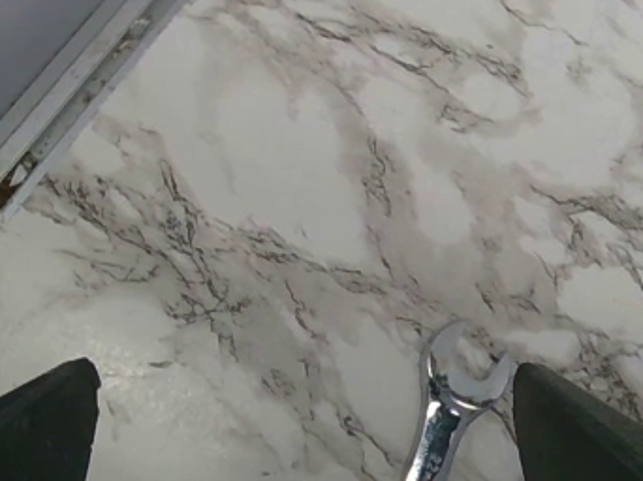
Question: Which of the point at 548,260 and the point at 369,468 is the camera farther from?
Answer: point at 548,260

Question: Given 90 centimetres, is the point at 574,312 nearer the camera than that? Write 1 for yes and 0 for no.
Answer: 1

Question: At what distance from the camera does the point at 109,29 appear, in centimetres? Digits only.
Answer: 38.0

Question: What is the depth value of the point at 361,201, in centimetres? Digits only.
Answer: 36.5

Question: how far the point at 548,260 from the point at 574,312
(in centimetres) Digits only.
Answer: 3.0

Question: Tell me the distance from the viewpoint to the point at 602,139. (in centimetres) Digits only.
Answer: 40.9

Question: What is the depth value of the point at 373,207, in centimetres? Digits only.
Answer: 36.6

Question: Tell me the distance between the point at 602,139 and the point at 373,207. (in centimetres) Digits only.
Answer: 14.3

